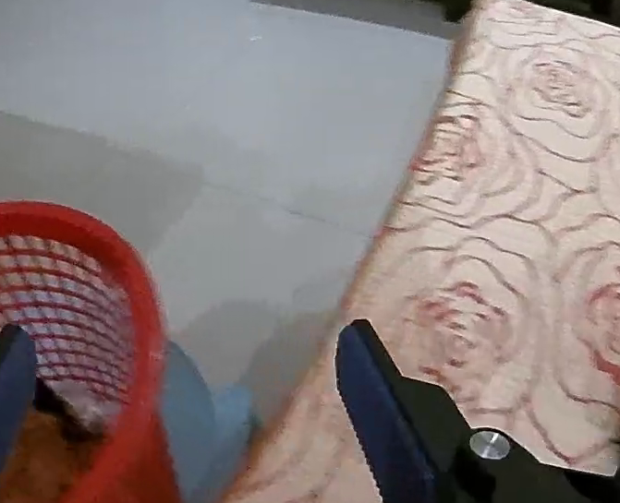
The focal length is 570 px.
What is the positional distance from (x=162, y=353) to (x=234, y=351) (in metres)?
0.543

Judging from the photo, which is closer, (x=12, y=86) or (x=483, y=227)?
(x=483, y=227)

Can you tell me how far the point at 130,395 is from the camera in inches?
7.10

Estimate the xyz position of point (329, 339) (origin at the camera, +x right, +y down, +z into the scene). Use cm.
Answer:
(1.0, 4.3, 27.7)

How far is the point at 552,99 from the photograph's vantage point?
40.6 cm

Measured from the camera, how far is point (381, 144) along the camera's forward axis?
1000 millimetres

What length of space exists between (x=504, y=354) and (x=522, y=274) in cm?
5.3

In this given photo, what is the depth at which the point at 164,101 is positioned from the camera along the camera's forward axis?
3.655 ft

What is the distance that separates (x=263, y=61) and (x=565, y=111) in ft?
2.992

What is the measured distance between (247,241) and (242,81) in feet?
1.479

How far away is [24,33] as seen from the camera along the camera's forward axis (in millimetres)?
1406

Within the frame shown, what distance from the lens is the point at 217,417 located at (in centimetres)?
37.0

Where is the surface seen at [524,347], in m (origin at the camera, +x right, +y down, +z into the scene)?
(0.109, 0.049, 0.271)

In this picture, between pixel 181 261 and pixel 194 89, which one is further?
pixel 194 89

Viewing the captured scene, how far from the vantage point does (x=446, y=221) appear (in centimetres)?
32.6

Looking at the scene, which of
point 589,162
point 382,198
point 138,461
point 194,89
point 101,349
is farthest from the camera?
point 194,89

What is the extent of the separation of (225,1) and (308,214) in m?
0.837

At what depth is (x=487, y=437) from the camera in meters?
0.083

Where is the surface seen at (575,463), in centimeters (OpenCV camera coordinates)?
(12.5, 9.7, 22.9)

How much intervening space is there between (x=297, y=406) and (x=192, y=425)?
0.434 ft

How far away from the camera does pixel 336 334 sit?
278mm

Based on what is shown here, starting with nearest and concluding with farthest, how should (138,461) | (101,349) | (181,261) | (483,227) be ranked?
(138,461), (101,349), (483,227), (181,261)

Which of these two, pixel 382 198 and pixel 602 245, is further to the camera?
pixel 382 198
